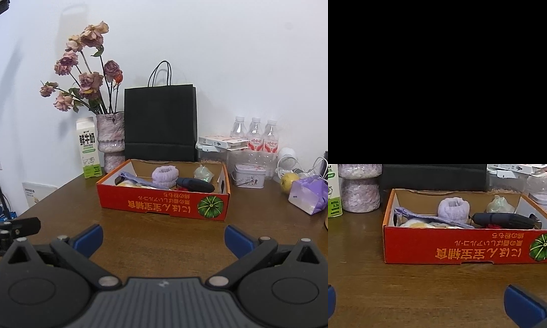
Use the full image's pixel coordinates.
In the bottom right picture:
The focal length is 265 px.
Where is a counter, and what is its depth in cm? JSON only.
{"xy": [358, 269], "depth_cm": 43.9}
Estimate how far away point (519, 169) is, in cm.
61.3
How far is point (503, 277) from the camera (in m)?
0.424
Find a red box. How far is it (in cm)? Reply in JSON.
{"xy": [473, 246], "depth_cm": 44.2}
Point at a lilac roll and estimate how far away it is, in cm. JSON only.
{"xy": [454, 209], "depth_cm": 57.4}
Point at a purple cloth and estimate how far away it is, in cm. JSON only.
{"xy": [412, 215], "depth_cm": 51.6}
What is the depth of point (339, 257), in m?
0.470
